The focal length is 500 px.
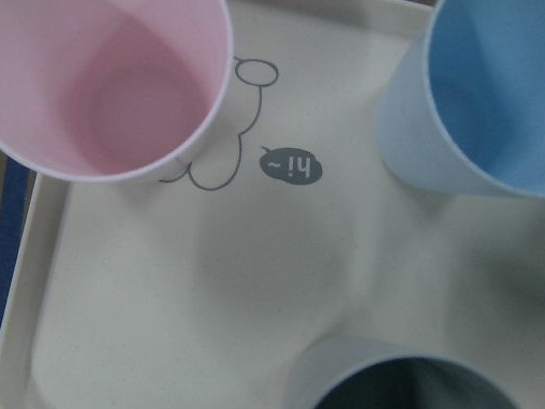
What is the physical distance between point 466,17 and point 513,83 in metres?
0.041

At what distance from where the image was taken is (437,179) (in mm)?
183

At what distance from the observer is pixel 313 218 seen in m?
0.224

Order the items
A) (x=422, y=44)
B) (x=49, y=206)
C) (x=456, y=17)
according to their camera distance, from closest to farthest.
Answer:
(x=422, y=44) → (x=456, y=17) → (x=49, y=206)

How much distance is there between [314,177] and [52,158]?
0.112m

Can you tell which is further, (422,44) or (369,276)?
(369,276)

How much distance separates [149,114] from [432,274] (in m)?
0.145

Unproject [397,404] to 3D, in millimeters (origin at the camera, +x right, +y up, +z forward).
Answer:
(54, -87, 216)

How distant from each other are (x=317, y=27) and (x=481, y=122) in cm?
8.6

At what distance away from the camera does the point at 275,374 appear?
217 mm

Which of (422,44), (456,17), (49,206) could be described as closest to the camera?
(422,44)

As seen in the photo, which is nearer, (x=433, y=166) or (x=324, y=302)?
(x=433, y=166)

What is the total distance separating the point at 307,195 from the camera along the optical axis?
0.735 feet

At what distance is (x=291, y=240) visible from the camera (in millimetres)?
222

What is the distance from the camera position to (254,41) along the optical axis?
227 mm

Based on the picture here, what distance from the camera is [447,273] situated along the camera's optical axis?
0.747 ft

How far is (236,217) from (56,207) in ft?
0.255

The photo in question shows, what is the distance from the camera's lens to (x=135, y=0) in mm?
179

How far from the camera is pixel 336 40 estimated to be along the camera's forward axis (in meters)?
0.230

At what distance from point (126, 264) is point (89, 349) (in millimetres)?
40

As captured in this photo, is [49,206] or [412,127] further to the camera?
[49,206]

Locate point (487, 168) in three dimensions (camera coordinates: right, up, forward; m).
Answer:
(0.093, 0.016, 0.220)

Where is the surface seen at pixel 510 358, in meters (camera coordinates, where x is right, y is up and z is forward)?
(0.107, -0.069, 0.227)
